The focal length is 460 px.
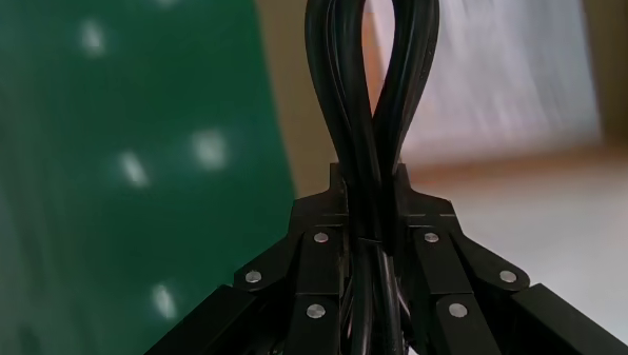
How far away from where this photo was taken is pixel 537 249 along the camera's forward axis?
0.296m

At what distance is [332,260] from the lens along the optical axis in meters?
0.110

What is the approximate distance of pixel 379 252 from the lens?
148 millimetres

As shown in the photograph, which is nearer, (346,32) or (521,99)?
(346,32)

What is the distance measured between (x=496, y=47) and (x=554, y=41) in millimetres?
36

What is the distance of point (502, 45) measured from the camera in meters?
0.293

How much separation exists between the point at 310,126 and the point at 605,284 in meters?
0.237

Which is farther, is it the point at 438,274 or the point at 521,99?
the point at 521,99

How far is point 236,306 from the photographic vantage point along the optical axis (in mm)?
97

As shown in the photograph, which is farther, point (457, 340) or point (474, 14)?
point (474, 14)

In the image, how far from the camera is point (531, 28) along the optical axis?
28.0 cm

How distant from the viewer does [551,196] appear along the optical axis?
0.286 metres

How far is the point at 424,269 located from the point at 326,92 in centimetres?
6.5

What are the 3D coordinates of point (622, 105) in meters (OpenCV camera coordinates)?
(0.180, -0.042, 0.253)

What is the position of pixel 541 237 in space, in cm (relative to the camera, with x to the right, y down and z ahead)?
(15.0, 4.0, 29.3)

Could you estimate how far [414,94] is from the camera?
146mm

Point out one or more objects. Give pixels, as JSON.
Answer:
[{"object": "looped black cable", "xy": [371, 50]}]

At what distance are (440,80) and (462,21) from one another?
0.043 metres
